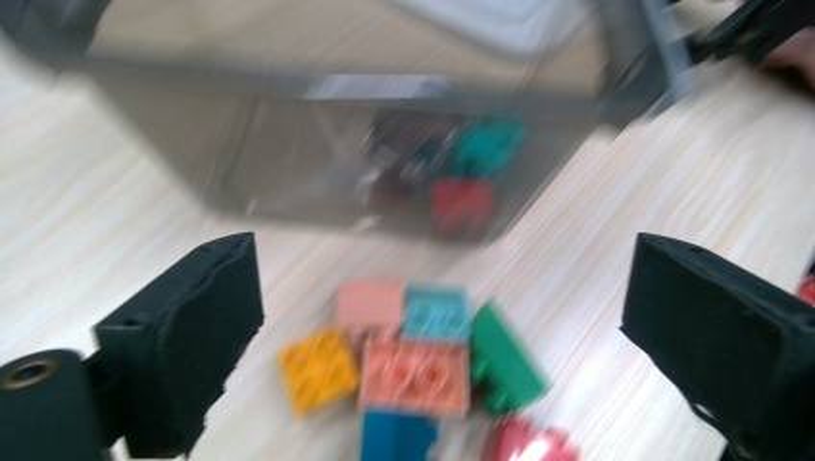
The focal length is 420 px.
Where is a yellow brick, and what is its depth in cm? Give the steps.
Position in the image: (321, 371)
Endpoints: (287, 384), (350, 355)
Size in the image = √((350 − 287)² + (384 − 355)²) = 69 px
True size ≈ 3.1 cm
Depth = focal length × true size / size in the image = 420 × 3.1 / 69 = 18.9 cm
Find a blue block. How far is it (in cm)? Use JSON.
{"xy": [400, 436], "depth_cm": 17.3}
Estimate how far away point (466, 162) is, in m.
0.177
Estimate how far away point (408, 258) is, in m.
0.247
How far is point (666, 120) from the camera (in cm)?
31.4
